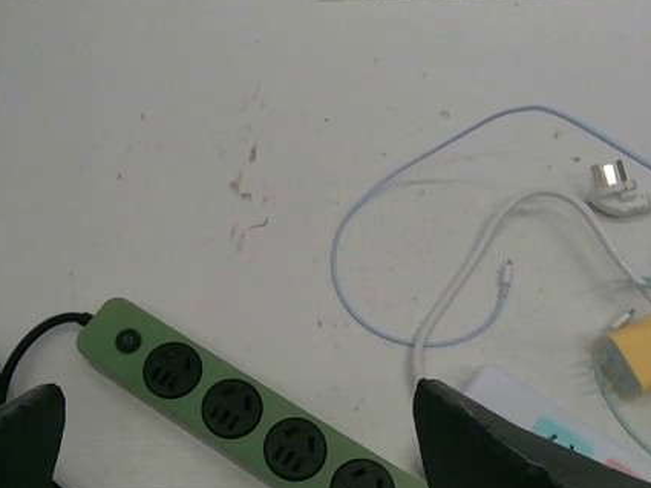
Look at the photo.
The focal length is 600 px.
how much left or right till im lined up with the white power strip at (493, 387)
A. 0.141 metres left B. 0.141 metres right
B
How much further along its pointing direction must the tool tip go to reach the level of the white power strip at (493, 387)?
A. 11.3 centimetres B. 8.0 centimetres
A
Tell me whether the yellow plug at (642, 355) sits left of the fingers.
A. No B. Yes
A
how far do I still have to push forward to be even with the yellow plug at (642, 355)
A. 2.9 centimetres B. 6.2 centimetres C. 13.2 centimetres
C
